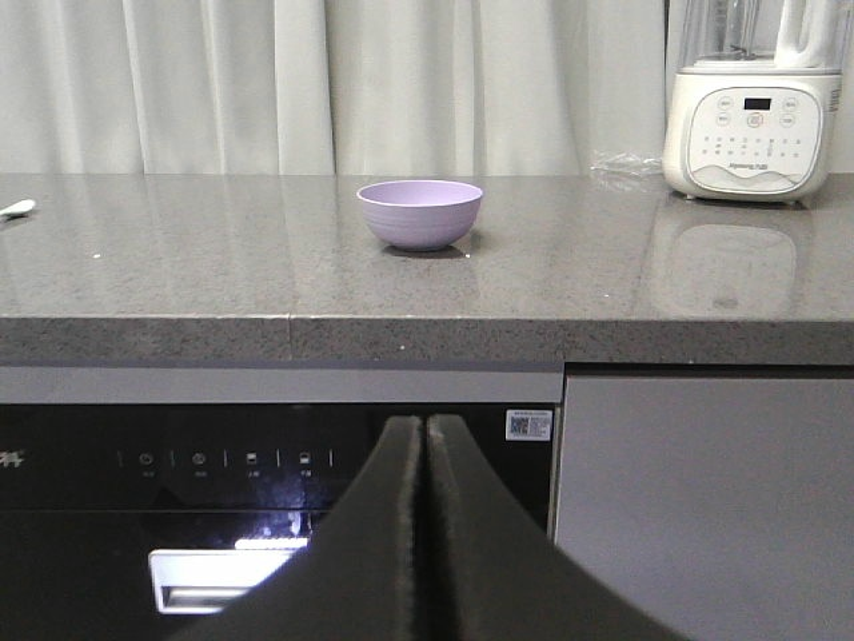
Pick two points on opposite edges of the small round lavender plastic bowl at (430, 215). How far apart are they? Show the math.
True span ≈ 11.4 cm
Opposite edges: (364, 215), (475, 215)
Apparent span = 475 - 364 = 111 px
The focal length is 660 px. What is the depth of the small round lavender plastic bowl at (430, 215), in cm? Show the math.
Depth = focal length · true span / apparent span = 660 · 11.4 / 111 = 67.8 cm
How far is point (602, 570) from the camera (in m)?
0.623
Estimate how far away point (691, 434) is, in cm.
56.7
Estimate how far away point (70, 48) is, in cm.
106.9
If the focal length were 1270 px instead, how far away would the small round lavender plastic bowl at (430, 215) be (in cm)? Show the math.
Depth = focal length · true span / apparent span = 1270 · 11.4 / 111 = 130.4 cm
